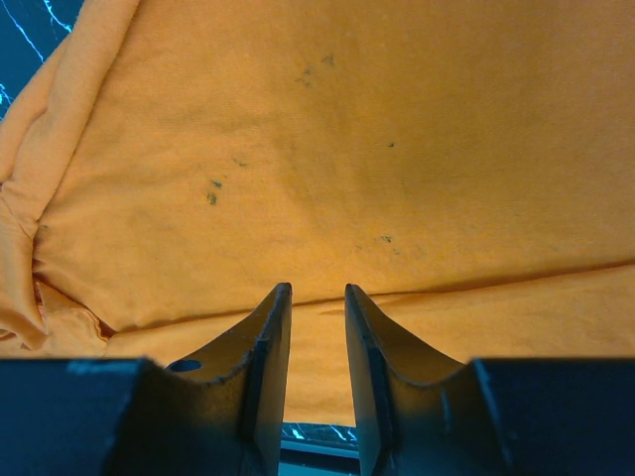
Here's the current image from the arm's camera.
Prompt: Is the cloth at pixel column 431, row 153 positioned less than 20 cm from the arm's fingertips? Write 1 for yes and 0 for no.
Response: 1

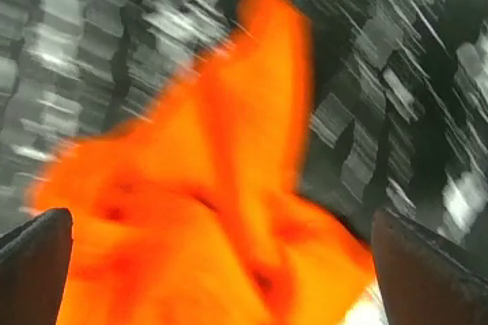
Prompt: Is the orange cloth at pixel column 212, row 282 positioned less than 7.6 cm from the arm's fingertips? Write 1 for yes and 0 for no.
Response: 0

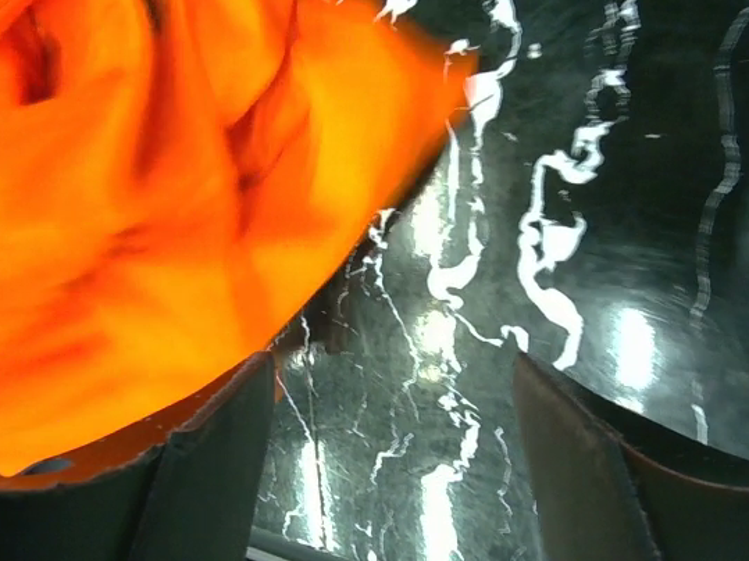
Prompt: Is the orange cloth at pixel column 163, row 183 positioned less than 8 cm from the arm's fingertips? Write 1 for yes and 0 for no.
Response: 0

